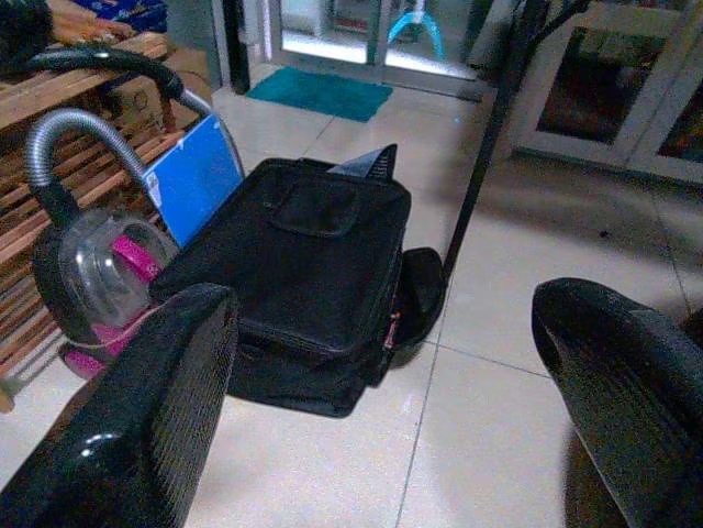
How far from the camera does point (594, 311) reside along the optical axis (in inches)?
3.17

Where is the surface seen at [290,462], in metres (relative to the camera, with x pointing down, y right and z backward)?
(0.338, -0.100, -0.743)

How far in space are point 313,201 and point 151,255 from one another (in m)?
0.33

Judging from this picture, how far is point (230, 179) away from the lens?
1081mm

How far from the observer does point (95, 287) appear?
0.69 m

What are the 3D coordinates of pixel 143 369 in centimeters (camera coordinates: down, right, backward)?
(1.6, -3.0, -6.4)

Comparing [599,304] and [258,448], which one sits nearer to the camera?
[599,304]

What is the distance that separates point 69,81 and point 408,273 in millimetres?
687

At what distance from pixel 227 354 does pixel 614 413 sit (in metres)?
0.07

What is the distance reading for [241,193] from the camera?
0.92 meters

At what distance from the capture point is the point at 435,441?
78.2cm

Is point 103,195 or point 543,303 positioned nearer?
point 543,303

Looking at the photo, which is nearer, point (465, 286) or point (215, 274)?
point (215, 274)

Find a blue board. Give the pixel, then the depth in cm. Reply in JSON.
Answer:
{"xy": [192, 177], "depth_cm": 92.0}

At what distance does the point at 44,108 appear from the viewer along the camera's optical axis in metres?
0.69

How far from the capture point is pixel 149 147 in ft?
3.04

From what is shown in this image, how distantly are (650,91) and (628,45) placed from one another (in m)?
0.14

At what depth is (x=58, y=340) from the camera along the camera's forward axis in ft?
2.84
